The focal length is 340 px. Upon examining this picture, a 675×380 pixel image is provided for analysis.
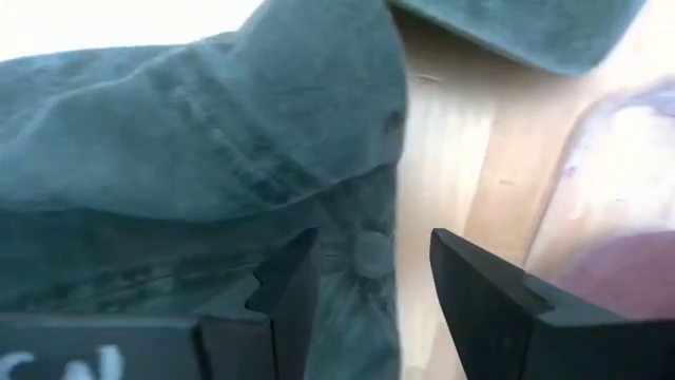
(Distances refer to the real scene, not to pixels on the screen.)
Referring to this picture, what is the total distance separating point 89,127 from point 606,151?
18.1cm

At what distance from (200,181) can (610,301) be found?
0.160 m

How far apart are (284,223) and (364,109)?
0.151 ft

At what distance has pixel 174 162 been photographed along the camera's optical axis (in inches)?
4.12

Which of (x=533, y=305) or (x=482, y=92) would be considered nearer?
(x=533, y=305)

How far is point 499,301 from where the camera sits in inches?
2.69

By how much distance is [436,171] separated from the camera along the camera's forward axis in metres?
0.128

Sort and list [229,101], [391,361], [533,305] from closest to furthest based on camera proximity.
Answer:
[533,305] < [229,101] < [391,361]

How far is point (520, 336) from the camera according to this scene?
62 mm

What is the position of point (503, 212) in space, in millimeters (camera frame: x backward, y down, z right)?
(-131, 9, 63)

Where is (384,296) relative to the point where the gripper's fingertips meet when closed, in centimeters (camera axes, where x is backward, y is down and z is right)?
(-1.3, 1.9, 0.6)

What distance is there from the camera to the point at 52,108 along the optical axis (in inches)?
4.01

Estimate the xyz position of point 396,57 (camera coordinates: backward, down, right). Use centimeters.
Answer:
(-10.9, -4.2, 1.8)

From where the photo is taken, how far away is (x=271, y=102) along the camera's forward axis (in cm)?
10.2

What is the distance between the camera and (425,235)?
13.1 cm

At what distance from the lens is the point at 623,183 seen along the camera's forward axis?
0.132 meters

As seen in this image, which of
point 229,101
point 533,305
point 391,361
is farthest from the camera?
point 391,361

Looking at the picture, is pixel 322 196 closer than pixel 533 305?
No

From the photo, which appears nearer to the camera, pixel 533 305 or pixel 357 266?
pixel 533 305

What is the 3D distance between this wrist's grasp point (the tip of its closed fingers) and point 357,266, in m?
0.013

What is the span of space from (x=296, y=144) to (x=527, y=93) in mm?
89

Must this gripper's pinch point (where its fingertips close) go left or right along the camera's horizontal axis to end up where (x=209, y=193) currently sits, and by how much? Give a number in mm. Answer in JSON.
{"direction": "left", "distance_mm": 51}

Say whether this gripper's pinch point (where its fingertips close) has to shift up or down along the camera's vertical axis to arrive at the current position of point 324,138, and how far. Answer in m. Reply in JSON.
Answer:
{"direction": "up", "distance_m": 0.035}

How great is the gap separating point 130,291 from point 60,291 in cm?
2.1

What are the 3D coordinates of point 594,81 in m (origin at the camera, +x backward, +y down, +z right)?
(-0.128, -0.041, 0.097)

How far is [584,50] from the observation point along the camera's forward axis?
0.108m

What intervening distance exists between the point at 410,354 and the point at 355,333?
0.032 meters
